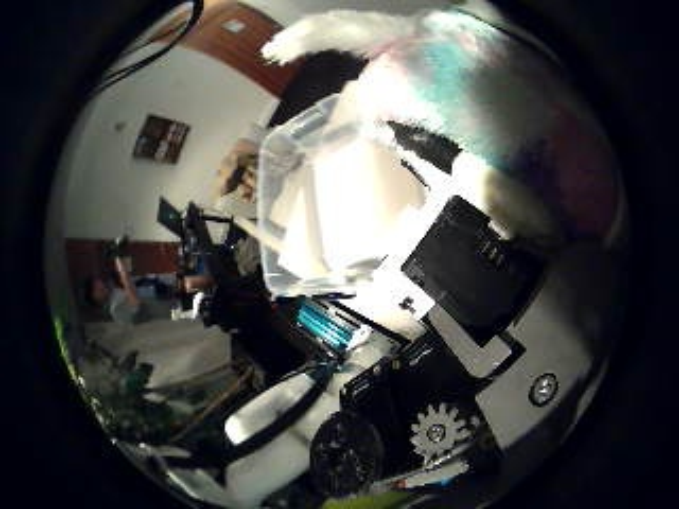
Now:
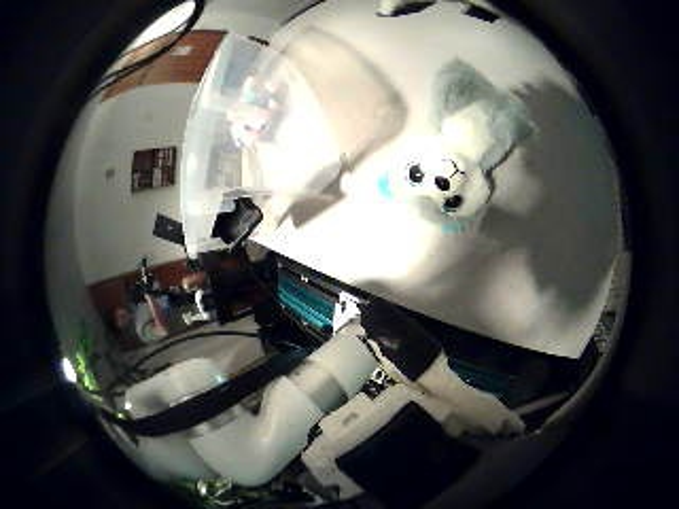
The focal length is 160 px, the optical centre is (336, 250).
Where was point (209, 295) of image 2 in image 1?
[207, 299]
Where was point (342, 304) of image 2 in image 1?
[362, 331]
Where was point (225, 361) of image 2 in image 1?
[187, 358]
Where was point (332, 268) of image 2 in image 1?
[367, 312]
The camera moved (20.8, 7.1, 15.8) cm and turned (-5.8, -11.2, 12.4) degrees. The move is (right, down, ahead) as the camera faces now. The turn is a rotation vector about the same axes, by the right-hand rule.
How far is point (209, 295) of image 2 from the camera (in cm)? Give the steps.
In image 1: (207, 299)
Lens distortion: too large to triangulate
Depth by eye ≈ 70.5 cm
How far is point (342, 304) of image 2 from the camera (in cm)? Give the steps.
In image 1: (362, 331)
Lens distortion: too large to triangulate
Depth by eye ≈ 30.2 cm
